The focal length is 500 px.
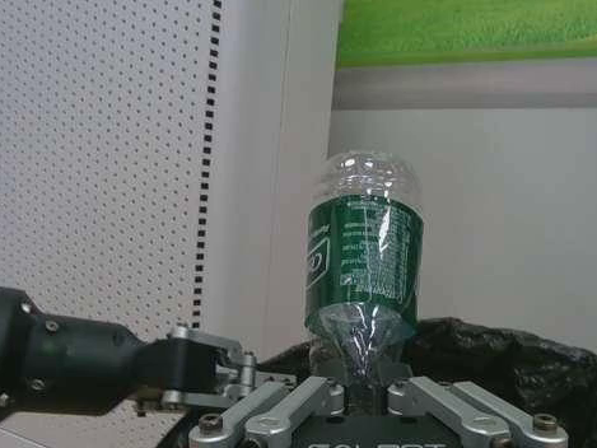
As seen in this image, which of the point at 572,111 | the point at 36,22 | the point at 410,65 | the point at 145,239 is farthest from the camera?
the point at 410,65

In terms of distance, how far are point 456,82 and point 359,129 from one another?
20.8 cm

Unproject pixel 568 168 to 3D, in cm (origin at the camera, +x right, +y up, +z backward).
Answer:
(47.0, 9.7, -84.0)

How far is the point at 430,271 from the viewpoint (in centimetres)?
95.2

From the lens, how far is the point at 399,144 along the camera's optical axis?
0.987 m

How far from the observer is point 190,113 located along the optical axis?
23.72 inches

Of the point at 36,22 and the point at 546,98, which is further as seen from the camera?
the point at 546,98

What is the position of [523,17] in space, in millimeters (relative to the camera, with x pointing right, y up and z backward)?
(402, 369, -881)

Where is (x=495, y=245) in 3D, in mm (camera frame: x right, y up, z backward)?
(365, -39, -895)

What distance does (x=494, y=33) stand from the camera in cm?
90.5

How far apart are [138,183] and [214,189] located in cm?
11.0

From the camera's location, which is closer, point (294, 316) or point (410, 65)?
point (294, 316)

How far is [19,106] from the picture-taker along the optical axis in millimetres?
751

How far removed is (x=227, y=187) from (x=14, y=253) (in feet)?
1.240

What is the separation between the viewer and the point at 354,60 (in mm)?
1033

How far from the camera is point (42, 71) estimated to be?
2.386ft

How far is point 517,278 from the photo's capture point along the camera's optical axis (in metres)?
0.876

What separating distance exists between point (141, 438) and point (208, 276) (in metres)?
0.234

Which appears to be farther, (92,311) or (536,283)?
(536,283)

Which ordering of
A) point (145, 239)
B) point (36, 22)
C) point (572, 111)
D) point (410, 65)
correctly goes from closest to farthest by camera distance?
point (145, 239)
point (36, 22)
point (572, 111)
point (410, 65)

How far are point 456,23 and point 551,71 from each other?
0.200 metres

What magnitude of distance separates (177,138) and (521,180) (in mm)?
607

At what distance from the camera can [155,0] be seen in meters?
0.629
